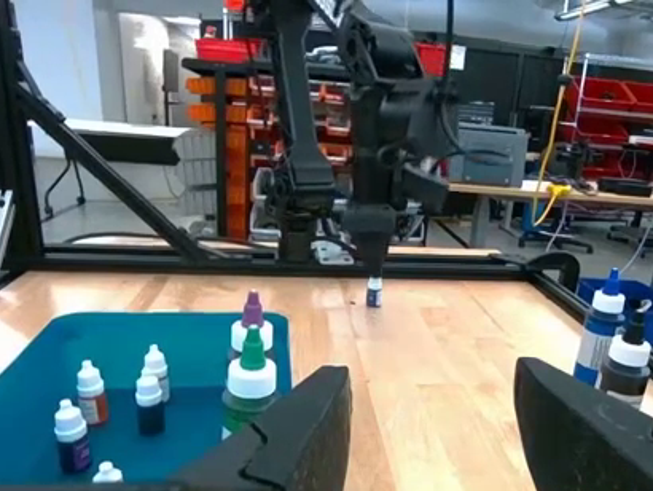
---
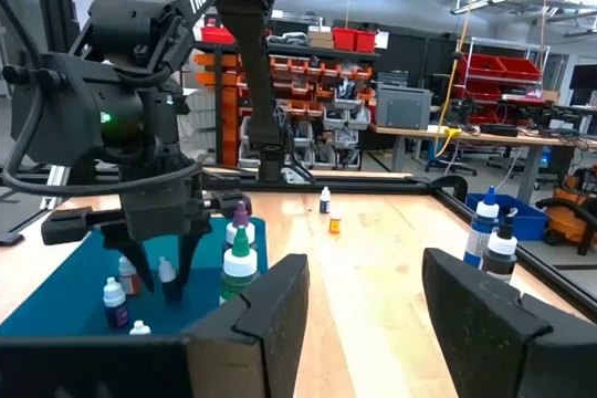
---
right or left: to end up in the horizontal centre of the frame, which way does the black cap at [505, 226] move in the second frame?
left

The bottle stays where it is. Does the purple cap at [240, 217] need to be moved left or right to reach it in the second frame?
left

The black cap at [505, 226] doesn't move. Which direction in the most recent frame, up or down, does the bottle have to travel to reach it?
up

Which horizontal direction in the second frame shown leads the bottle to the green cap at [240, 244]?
right

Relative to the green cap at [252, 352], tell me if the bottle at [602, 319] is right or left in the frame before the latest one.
right

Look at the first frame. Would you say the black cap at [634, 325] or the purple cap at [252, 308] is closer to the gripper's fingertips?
purple cap

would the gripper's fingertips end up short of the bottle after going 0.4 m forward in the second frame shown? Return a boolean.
false

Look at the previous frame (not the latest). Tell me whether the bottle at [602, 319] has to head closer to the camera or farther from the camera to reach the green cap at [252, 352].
closer

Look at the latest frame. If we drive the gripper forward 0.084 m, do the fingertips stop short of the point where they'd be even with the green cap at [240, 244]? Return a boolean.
true

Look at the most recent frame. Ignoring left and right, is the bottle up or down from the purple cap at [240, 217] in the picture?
down

